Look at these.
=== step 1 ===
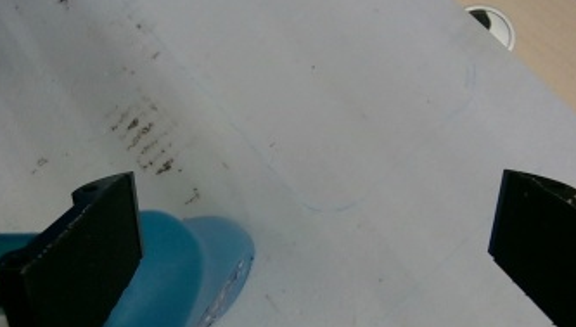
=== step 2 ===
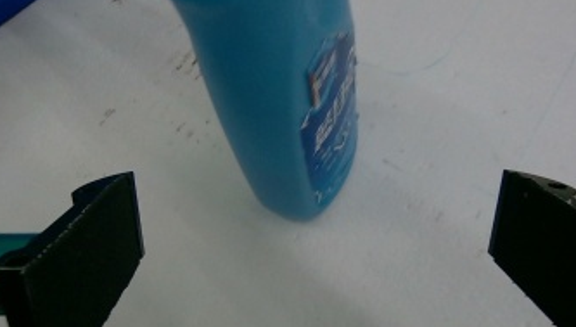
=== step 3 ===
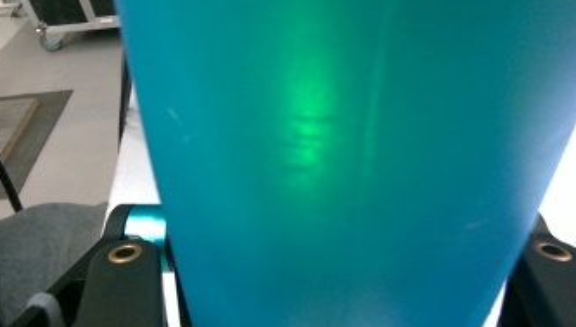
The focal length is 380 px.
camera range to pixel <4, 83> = 66.2 inches
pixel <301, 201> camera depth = 2.0 inches
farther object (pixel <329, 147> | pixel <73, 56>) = pixel <73, 56>
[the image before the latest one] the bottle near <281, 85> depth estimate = 5.1 inches
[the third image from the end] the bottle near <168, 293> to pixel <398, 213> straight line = 7.7 inches
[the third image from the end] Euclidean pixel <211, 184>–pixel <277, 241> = 2.6 inches
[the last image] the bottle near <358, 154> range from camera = 1.8 inches
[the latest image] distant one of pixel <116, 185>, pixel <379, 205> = pixel <116, 185>
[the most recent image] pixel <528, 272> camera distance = 2.8 inches
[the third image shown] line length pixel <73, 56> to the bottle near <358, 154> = 85.3 inches
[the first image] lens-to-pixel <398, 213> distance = 11.1 inches
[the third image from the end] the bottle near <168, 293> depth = 5.1 inches
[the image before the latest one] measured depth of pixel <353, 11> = 12.0 inches
